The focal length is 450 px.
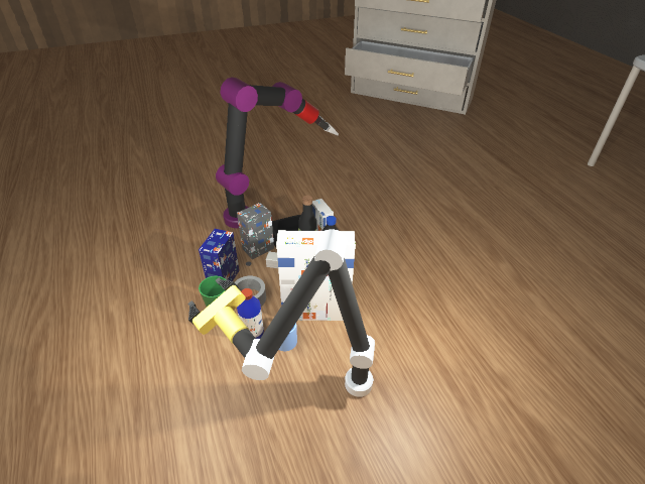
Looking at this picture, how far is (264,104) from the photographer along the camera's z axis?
4.836 ft

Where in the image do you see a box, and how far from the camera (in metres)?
(220, 255), 1.304 metres

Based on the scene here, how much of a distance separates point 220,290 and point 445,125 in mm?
1481

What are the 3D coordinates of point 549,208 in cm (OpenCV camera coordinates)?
(88.1, -13.1, 173.4)

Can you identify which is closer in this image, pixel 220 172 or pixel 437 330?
pixel 437 330

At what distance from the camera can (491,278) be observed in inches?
57.15

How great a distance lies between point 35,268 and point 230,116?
0.814 metres

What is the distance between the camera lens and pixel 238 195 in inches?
60.68

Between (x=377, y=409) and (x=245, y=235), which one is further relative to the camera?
(x=245, y=235)

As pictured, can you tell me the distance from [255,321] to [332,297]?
22.0 cm

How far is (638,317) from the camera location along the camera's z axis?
4.394 ft

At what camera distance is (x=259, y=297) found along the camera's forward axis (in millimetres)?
1327

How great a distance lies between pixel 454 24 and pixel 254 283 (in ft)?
5.121

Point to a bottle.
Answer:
[251,314]

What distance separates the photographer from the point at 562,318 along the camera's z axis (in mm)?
1334

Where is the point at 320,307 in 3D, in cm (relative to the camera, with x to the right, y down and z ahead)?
(-0.4, 18.6, 127.9)

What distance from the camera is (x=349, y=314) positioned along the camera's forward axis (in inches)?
37.37

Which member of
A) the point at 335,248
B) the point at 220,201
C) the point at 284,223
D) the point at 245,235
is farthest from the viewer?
the point at 220,201

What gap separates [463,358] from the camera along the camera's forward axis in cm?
122.7
